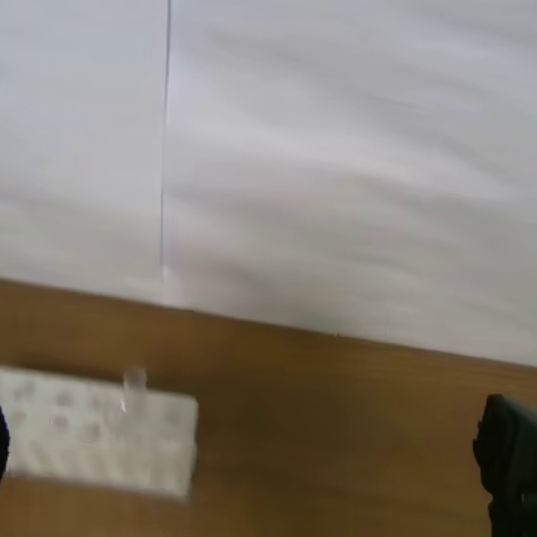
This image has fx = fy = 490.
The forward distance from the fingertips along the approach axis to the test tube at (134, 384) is 225 mm.
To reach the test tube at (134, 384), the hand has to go left.
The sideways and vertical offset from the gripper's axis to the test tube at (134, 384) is 87 mm to the left and 188 mm down.
